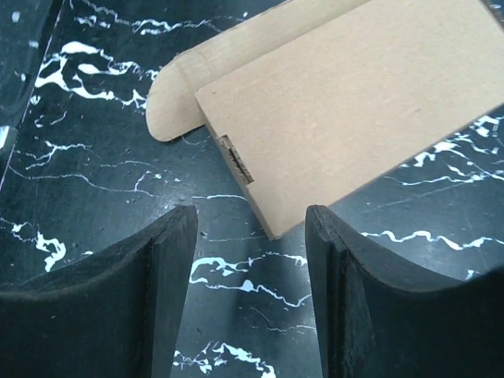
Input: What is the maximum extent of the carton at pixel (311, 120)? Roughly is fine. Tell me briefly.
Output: Looks like 18 cm.
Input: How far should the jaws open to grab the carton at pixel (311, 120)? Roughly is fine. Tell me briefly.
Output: About 9 cm, judging by the image.
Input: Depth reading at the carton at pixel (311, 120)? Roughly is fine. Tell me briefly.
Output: Approximately 20 cm.
